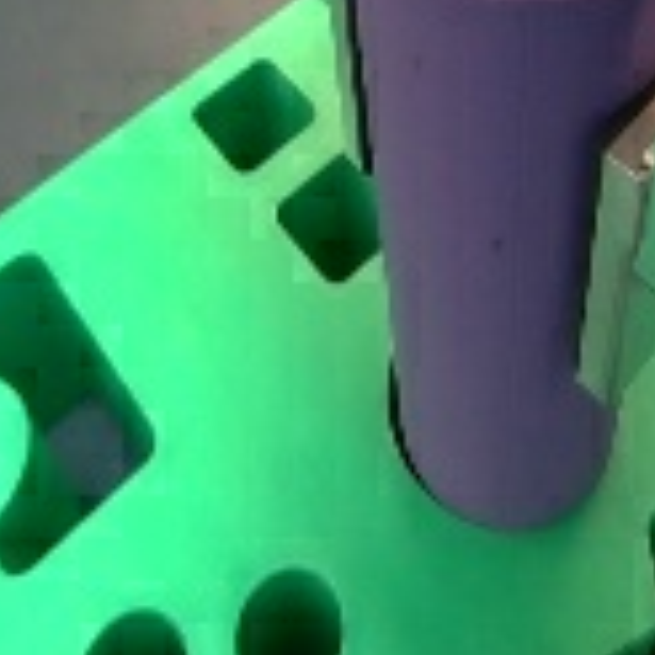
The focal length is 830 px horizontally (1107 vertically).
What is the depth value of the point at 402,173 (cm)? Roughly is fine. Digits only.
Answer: 13
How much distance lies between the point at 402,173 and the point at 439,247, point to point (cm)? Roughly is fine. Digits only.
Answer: 1
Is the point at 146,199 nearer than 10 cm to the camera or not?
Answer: nope
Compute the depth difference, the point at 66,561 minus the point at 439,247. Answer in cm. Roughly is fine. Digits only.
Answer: 6
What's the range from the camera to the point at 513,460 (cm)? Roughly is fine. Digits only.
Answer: 16
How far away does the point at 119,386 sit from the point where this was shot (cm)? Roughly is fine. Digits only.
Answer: 21
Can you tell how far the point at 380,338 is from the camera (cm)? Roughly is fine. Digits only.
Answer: 20
